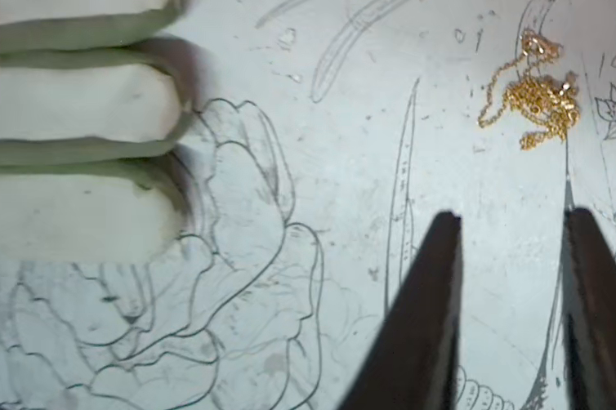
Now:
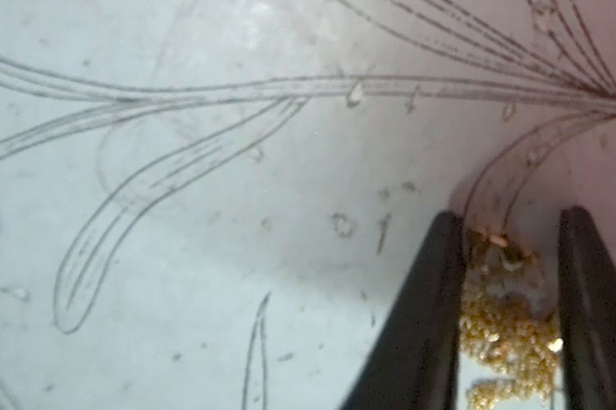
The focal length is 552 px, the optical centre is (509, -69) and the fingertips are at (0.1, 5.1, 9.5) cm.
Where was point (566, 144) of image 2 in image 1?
out of view
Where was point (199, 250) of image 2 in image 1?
[388, 51]
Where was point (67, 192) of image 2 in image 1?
[329, 19]
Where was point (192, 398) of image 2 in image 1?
[373, 146]
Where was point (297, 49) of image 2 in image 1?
out of view
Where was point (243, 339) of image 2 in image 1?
[404, 105]
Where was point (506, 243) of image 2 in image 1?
[540, 45]
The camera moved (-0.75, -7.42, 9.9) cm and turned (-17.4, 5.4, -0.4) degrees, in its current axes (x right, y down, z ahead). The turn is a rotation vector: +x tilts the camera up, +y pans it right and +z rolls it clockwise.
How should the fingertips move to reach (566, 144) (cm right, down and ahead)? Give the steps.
Same point in image 1: out of view, so can't triangulate
Depth by eye ≈ 9.4 cm
Right of the camera ≈ 1.0 cm
Down from the camera ≈ 3.4 cm
From the fingertips = (right, down, depth) − fingertips = (1.0, 3.4, 9.4) − (0.1, 5.1, 9.5) = (0.9, -1.7, -0.1) cm
Between the fingers? maybe
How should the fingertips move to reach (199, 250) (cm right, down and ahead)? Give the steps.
Same point in image 1: (388, 51)
Lens distortion: small
Corrected for the turn = (388, 51) rotated by (17.4, -5.4, 0.4) degrees = (334, -119)
Disparity in y = -119 − 250 = -369 px
Pixels from centre = -119 − (-69) = -50 px
Depth = (focal length × move down − pixels from centre × move ahead) ÷ disparity = (552 × (-7.42) − (-50) × 9.9) ÷ (-369) = (-4095.84 − (-495)) ÷ (-369) = -3600.84 ÷ (-369) = 9.8 cm
Right of the camera ≈ -5.5 cm
Down from the camera ≈ 5.3 cm
From the fingertips = (right, down, depth) − fingertips = (-5.5, 5.3, 9.8) − (0.1, 5.1, 9.5) = (-5.6, 0.2, 0.3) cm
Between the fingers? no
